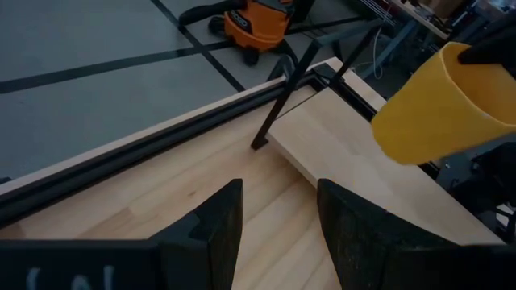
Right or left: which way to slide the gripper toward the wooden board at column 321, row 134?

Right.

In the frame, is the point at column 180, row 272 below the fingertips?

Yes.

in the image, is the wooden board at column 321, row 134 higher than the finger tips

Yes.

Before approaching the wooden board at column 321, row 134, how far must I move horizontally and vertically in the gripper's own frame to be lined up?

3.2 inches right / 2.3 inches down.

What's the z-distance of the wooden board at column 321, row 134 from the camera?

About 15.4 inches.

